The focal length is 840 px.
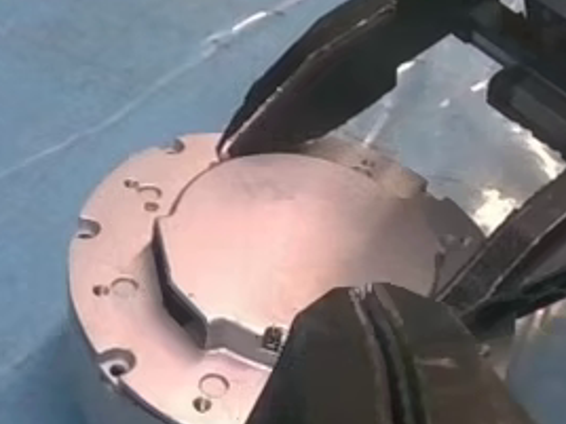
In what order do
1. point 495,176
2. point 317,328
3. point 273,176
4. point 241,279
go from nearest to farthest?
point 317,328 → point 241,279 → point 273,176 → point 495,176

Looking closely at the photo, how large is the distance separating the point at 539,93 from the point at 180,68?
0.141 m

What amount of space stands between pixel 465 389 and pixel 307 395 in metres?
0.014

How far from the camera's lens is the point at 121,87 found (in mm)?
285

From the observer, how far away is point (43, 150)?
25.4cm

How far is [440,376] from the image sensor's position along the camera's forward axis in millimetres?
74

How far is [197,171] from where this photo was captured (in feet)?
0.609

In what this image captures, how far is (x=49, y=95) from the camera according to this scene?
27.7cm

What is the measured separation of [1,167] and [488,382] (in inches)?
7.90

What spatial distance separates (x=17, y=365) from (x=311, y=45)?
0.330ft

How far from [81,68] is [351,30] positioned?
0.431ft

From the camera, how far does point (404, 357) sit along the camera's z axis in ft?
0.254

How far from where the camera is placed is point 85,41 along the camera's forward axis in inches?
11.99

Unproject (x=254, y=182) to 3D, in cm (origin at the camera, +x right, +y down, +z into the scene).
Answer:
(-0.6, -0.6, 17.9)

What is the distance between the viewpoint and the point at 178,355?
0.153 meters

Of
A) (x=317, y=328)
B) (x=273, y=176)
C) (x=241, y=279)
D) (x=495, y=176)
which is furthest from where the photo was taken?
(x=495, y=176)

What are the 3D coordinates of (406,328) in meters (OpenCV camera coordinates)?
(0.012, 0.011, 0.082)

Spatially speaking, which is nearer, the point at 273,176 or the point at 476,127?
the point at 273,176

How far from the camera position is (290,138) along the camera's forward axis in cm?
19.4

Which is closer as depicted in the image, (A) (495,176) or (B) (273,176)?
(B) (273,176)

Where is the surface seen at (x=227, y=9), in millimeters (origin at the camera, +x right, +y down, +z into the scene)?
(-22, -80, 335)

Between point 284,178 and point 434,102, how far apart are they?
0.444ft
